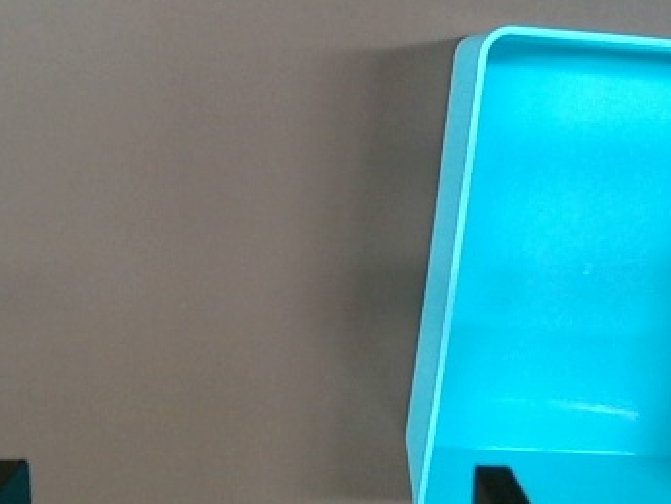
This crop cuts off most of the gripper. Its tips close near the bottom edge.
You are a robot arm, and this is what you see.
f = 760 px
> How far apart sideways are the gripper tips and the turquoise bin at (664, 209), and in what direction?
25.9 cm to the right, more or less.
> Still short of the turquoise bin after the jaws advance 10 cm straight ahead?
Yes.
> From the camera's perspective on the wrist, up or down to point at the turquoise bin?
Camera frame says up.
